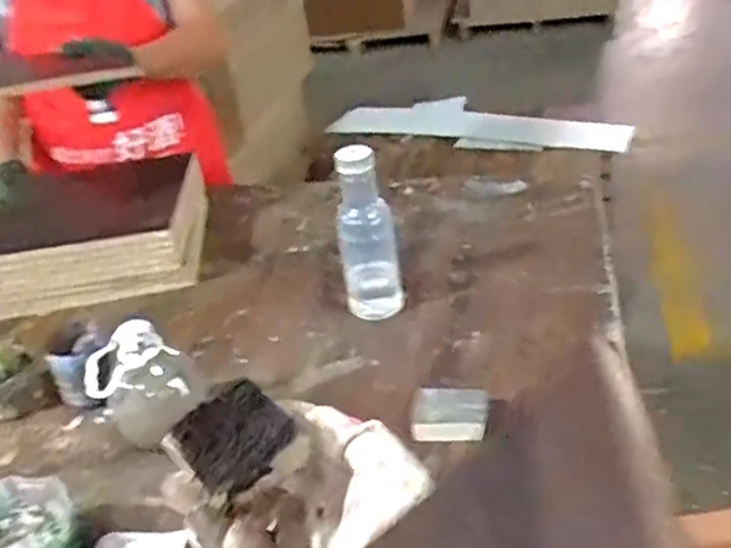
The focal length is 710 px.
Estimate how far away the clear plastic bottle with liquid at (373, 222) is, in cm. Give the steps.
Endpoints: (353, 144), (380, 320)
Real size ≈ 21.5 cm
Apparent size = sqrt((380 - 353)^2 + (320 - 144)^2) = 178 px
Distance = focal length * real size / apparent size = 710 * 21.5 / 178 = 85.8 cm
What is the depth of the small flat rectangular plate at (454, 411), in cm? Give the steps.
Endpoints: (410, 414), (488, 414)
Real size ≈ 7.7 cm
Apparent size = 488 - 410 = 78 px
Distance = focal length * real size / apparent size = 710 * 7.7 / 78 = 70.1 cm
